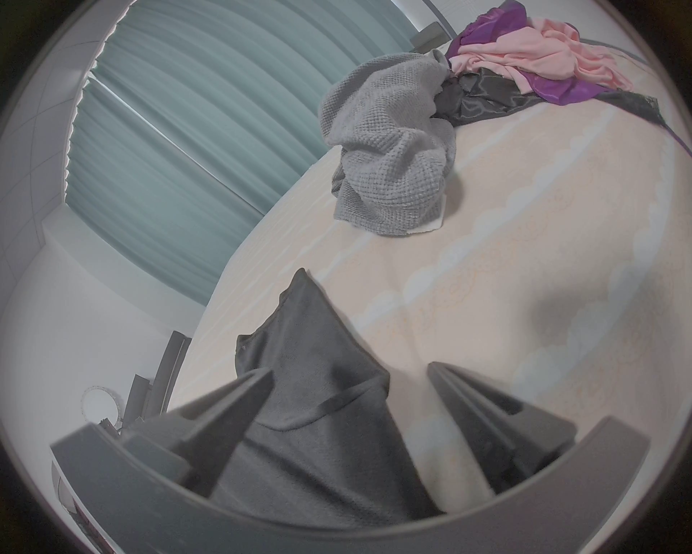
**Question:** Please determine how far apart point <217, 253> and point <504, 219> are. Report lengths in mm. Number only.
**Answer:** 2076

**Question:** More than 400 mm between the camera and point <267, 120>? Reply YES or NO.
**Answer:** YES

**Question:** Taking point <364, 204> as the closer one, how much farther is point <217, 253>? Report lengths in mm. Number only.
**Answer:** 1481

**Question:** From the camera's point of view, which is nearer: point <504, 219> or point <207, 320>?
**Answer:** point <504, 219>

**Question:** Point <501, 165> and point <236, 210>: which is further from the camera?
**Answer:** point <236, 210>

